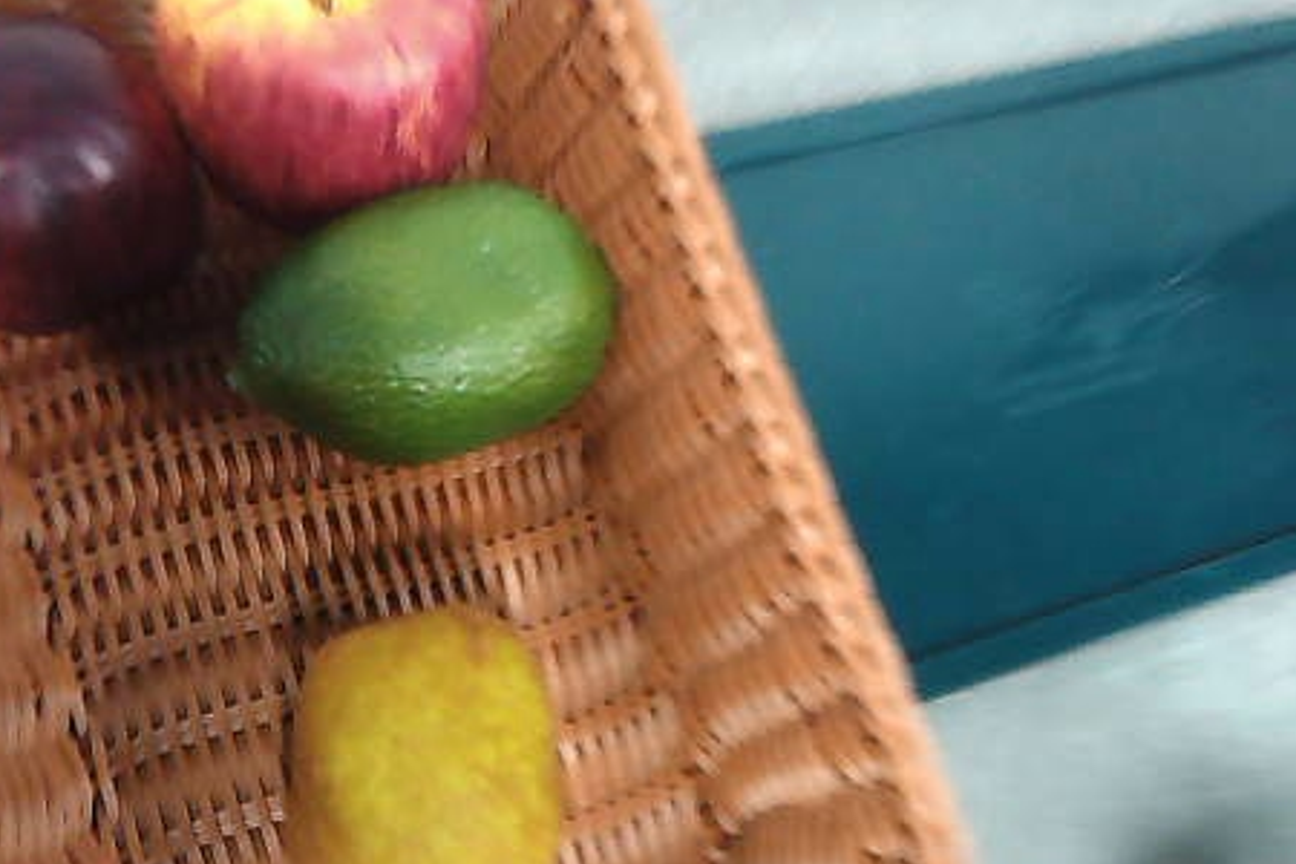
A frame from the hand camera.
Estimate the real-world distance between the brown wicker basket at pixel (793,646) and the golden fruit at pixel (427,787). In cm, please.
8.3

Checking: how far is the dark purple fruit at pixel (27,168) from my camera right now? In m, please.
0.250

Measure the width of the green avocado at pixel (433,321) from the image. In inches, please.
2.2

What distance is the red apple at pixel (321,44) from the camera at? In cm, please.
25.9

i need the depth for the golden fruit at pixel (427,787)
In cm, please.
24.8

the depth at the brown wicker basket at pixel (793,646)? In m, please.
0.277

